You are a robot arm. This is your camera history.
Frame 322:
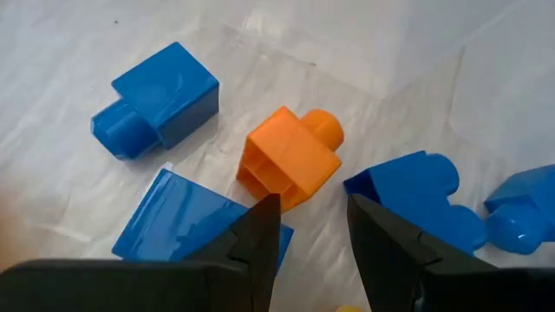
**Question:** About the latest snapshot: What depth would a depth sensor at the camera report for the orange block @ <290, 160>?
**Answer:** about 10.4 cm

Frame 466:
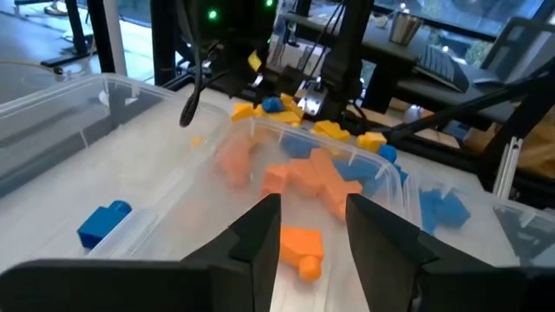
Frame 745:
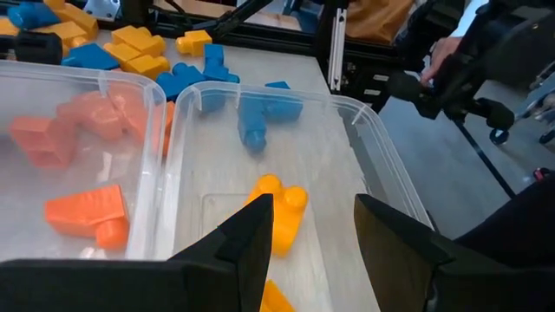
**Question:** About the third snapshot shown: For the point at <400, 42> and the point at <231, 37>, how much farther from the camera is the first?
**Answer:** about 13.1 cm

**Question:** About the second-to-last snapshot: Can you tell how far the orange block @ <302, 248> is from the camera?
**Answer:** about 34.1 cm

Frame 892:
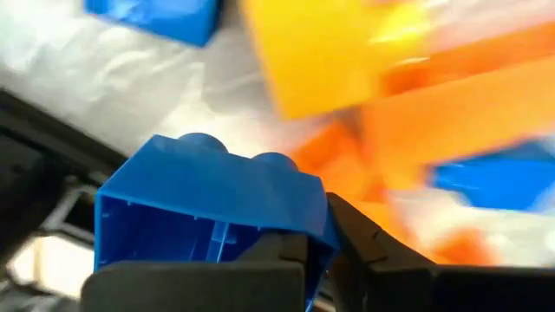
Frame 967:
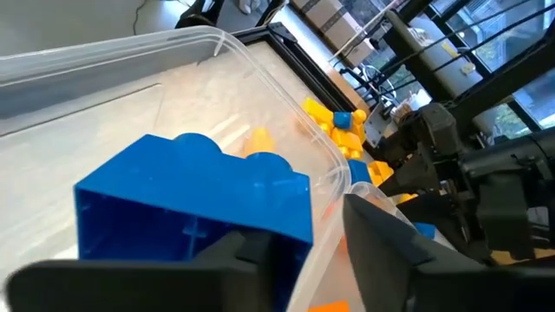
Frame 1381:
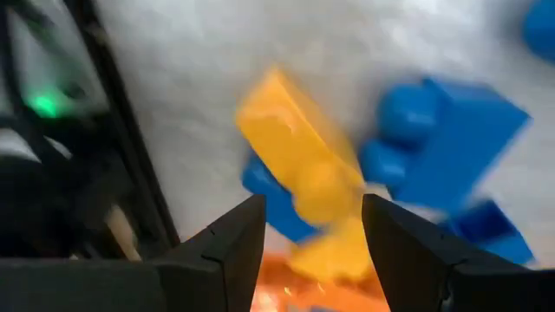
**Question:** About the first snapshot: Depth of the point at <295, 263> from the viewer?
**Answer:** about 15.4 cm

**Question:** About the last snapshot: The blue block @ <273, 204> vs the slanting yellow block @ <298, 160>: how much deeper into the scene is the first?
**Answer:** about 3.0 cm

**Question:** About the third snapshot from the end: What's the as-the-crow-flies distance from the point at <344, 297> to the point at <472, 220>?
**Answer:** about 18.0 cm

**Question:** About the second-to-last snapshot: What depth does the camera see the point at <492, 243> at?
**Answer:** about 24.3 cm

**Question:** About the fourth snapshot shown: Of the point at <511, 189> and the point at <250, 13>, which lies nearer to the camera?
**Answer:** the point at <250, 13>

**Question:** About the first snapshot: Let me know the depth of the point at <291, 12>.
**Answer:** about 20.6 cm

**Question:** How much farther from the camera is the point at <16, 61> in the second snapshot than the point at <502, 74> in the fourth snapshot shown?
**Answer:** 217.0 cm

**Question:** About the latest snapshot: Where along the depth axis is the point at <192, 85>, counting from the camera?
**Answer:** about 15.2 cm

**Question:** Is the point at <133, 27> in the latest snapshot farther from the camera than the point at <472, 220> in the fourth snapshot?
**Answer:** no

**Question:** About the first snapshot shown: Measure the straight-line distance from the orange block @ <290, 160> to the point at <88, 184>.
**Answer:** about 11.0 cm

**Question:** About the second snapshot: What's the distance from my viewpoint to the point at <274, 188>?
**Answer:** about 41.5 cm

